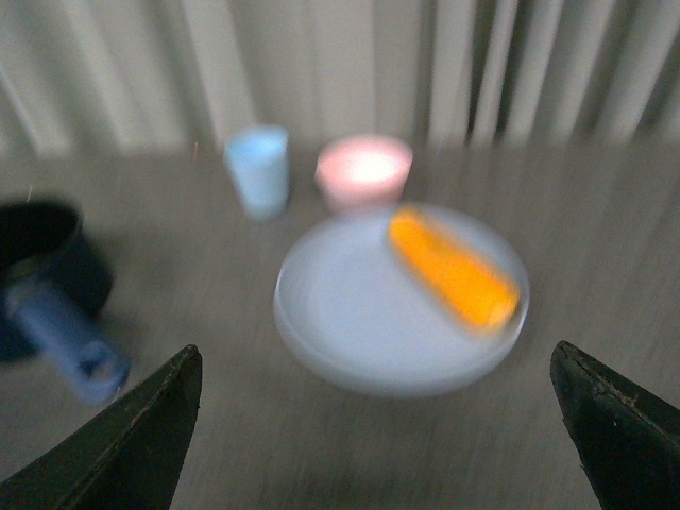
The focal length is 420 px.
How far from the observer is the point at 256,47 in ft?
2.024

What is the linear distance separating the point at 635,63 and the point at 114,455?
76.9 cm

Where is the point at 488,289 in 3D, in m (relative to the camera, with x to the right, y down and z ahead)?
(0.119, 0.024, 0.341)

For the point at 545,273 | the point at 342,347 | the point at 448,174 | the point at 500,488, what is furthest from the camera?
the point at 448,174

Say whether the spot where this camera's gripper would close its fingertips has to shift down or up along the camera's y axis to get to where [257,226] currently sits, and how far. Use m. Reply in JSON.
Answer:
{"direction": "up", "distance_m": 0.060}

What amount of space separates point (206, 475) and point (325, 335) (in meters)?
0.133

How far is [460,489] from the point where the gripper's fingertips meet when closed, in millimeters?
217

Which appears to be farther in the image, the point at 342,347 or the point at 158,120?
the point at 158,120

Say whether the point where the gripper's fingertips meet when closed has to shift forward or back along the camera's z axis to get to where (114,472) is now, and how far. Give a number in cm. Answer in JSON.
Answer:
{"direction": "back", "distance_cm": 3.4}

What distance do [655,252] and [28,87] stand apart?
0.886 m

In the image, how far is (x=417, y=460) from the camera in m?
0.280

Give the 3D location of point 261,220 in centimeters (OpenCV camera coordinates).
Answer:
(-8.9, -4.5, 48.1)

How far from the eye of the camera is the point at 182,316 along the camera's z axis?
38.8cm

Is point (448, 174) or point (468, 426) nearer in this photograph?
point (468, 426)

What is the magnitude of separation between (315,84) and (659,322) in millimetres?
544

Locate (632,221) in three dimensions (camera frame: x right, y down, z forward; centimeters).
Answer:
(30.5, -4.0, 43.7)

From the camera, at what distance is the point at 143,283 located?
0.423 metres

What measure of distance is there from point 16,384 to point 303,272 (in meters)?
0.254

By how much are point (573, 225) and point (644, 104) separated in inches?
12.69

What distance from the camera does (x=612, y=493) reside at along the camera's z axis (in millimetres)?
81

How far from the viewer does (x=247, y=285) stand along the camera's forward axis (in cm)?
40.8

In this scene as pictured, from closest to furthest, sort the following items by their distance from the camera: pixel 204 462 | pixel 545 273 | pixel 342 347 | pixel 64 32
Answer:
pixel 204 462, pixel 342 347, pixel 545 273, pixel 64 32

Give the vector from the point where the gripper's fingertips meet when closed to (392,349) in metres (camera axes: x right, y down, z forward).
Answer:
(0.034, 0.049, 0.237)

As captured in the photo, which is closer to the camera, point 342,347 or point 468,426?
point 468,426

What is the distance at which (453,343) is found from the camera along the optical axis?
336 millimetres

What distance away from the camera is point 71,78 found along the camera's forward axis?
0.696 m

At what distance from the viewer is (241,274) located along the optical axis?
420mm
